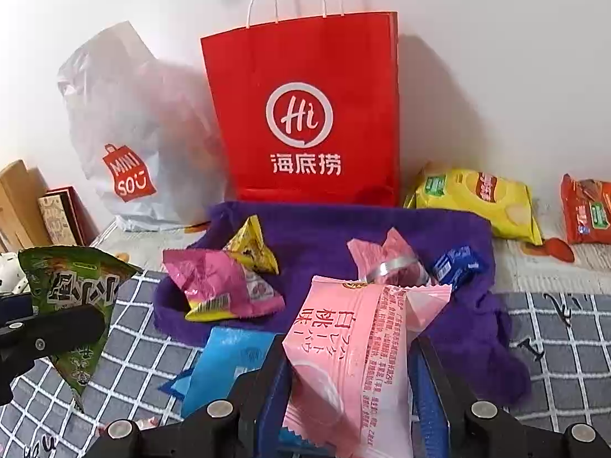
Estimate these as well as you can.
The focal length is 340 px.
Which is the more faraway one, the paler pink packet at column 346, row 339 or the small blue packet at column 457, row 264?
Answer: The small blue packet is farther.
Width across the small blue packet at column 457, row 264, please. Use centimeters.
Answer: Probably around 5.1cm.
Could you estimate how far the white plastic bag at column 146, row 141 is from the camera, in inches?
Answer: Depth: 14.6in.
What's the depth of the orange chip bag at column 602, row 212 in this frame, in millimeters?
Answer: Looks like 399mm.
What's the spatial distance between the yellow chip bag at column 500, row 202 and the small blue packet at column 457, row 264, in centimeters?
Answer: 14.8cm
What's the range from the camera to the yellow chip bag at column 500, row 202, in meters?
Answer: Estimated at 0.426m.
